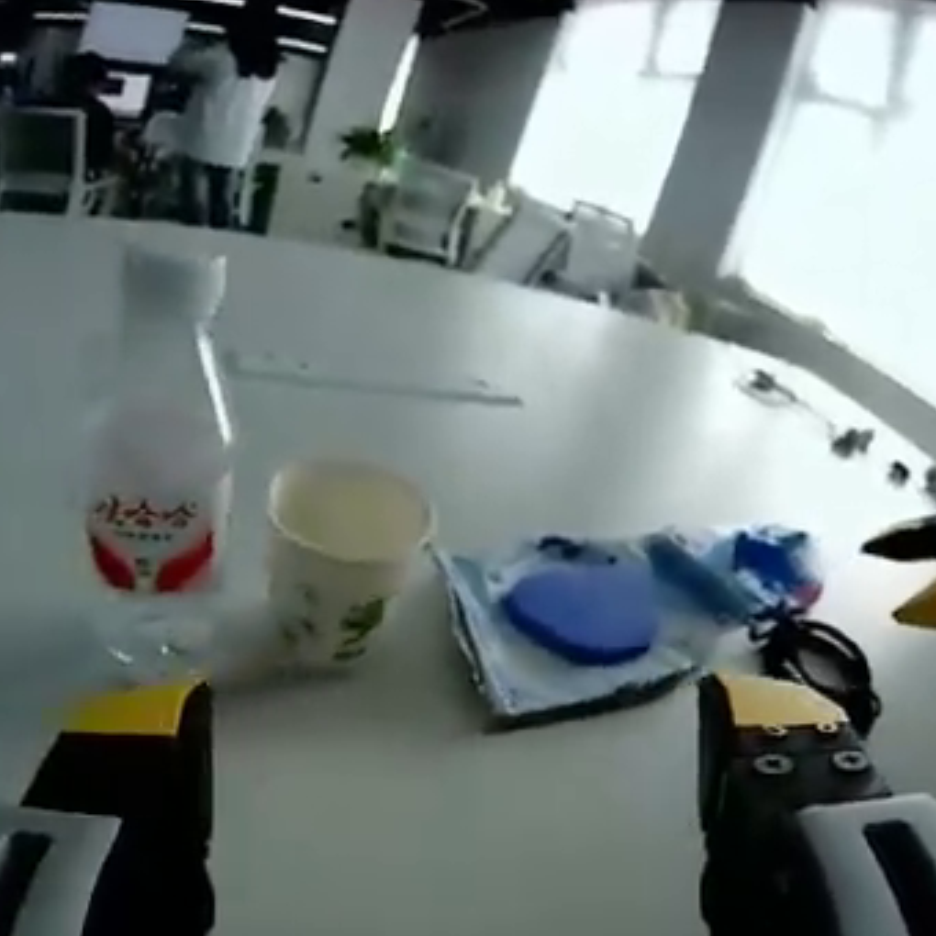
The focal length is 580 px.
From the image, the width of the paper cup is estimated at 0.06m.
The length of the paper cup is about 0.09m.
